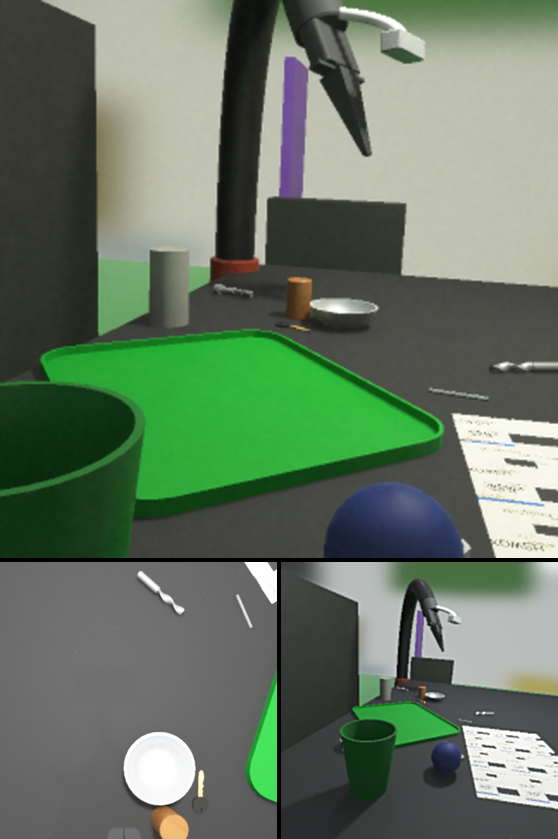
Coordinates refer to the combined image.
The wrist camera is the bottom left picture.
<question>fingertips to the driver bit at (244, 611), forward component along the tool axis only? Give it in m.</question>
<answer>About 0.298 m</answer>
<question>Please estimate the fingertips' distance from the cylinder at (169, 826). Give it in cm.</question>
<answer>About 17.2 cm</answer>
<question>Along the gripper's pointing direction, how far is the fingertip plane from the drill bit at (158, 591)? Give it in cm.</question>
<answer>About 29.5 cm</answer>
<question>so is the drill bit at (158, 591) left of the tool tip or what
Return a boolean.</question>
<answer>False</answer>
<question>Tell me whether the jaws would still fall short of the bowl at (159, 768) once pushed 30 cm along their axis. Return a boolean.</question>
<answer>False</answer>
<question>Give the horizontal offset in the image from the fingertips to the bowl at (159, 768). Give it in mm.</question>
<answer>45 mm to the right</answer>
